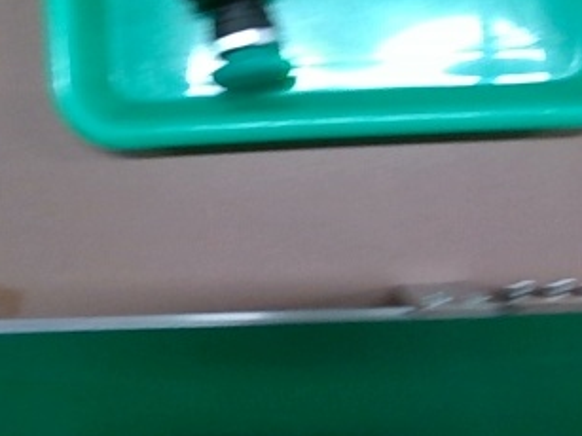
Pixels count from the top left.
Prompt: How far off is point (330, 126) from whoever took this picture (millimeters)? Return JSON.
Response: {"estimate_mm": 309}

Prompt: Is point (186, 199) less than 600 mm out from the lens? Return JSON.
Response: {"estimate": true}

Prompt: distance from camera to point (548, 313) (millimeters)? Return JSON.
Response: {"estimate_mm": 259}

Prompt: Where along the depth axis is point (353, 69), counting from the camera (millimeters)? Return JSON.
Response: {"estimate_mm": 330}

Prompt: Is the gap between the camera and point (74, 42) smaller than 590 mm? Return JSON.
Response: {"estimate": true}

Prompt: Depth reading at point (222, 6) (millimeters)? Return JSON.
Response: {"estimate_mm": 310}

